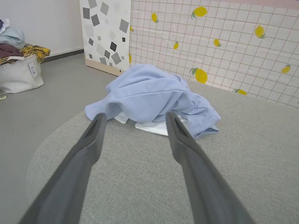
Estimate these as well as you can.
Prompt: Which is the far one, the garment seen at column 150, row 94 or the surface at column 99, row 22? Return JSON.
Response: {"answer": "surface at column 99, row 22"}

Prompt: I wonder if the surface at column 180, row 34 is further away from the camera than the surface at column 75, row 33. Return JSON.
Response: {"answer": false}

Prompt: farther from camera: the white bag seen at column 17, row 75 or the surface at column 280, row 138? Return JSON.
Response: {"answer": "white bag seen at column 17, row 75"}

